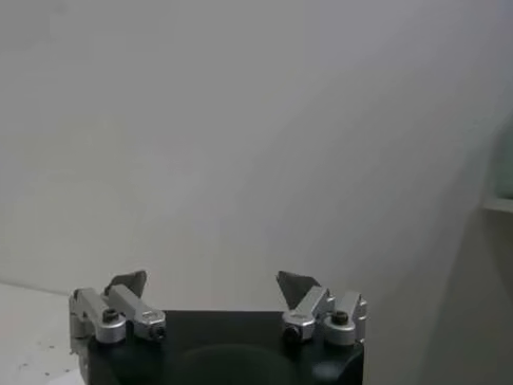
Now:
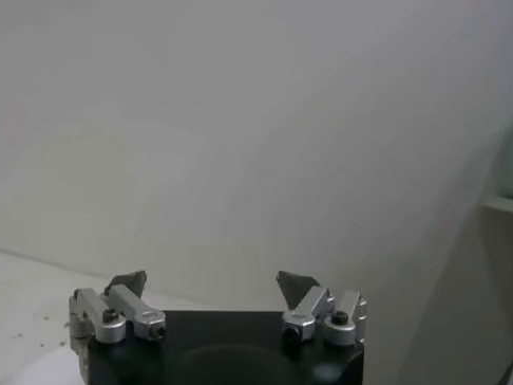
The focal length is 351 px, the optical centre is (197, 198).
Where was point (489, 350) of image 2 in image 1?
[509, 357]
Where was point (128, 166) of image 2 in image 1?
[127, 191]
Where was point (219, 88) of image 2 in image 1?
[210, 110]
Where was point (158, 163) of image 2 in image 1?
[157, 186]
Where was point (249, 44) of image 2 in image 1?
[237, 67]
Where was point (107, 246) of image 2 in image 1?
[111, 272]
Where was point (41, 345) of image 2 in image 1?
[47, 373]
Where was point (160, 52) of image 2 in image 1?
[152, 80]
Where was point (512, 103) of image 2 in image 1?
[500, 104]
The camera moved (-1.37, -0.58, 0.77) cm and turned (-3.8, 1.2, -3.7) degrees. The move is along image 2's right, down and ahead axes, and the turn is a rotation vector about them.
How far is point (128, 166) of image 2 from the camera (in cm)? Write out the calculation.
In image 1: (127, 191)
Lens distortion: small
With the camera's turn undone = (127, 191) rotated by (3.8, -1.2, 3.7) degrees = (120, 163)
Shift in x = 120 - 128 = -8 px, too small to triangulate
Depth: about 55.7 cm
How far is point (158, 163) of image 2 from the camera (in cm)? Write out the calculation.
In image 1: (157, 186)
Lens distortion: small
With the camera's turn undone = (157, 186) rotated by (3.8, -1.2, 3.7) degrees = (151, 160)
Shift in x = 151 - 158 = -7 px, too small to triangulate
Depth: about 55.4 cm
